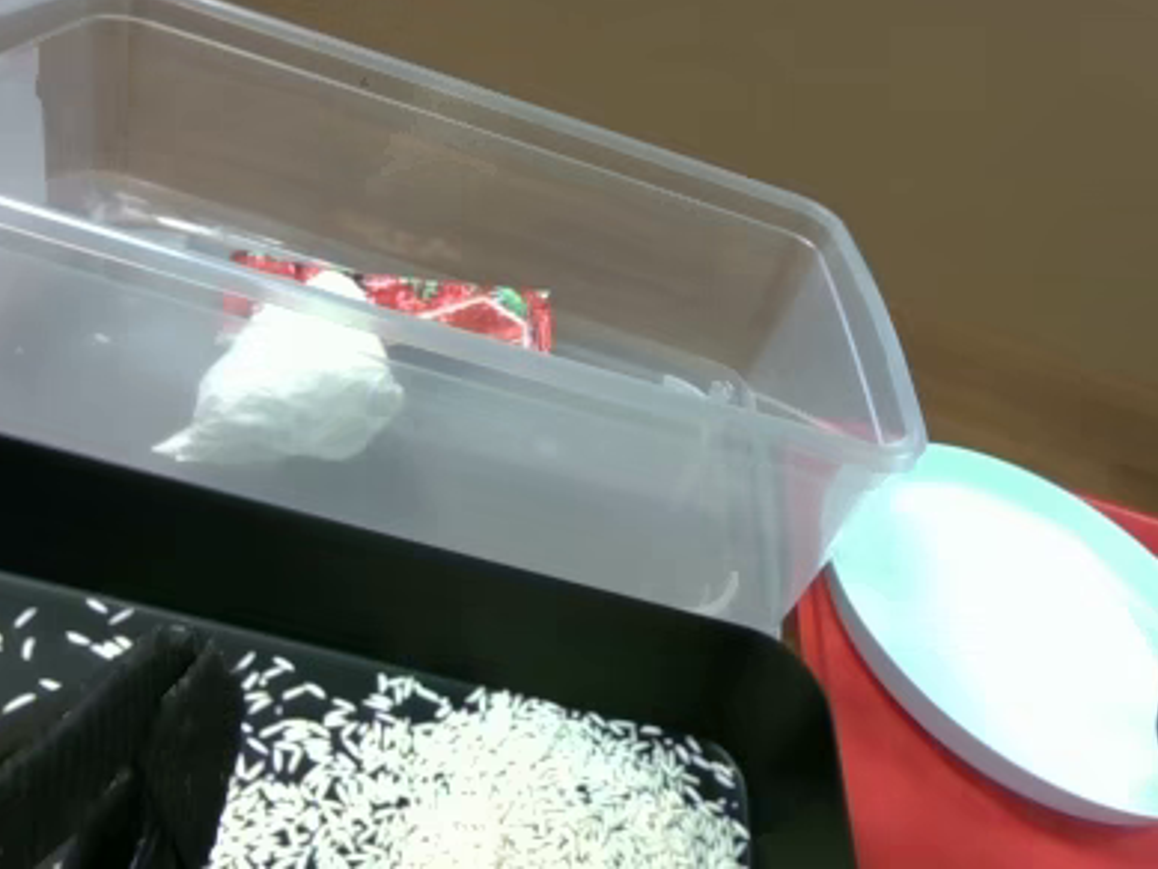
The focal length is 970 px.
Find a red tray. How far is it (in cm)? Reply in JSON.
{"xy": [933, 819], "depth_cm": 30.0}
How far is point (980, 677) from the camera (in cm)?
35.9
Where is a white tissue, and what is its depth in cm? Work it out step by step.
Position in the image: (299, 394)
Opposite edges: (200, 385), (397, 385)
Apparent span = 397 - 200 = 197 px
True span ≈ 5.3 cm
Distance from the camera = focal length * true span / apparent span = 970 * 5.3 / 197 = 26.1 cm
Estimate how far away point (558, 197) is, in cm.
41.3
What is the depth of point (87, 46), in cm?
35.6
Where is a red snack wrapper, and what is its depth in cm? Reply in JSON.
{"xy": [504, 313], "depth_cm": 41.8}
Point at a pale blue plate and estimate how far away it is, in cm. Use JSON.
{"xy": [1013, 614], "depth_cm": 39.5}
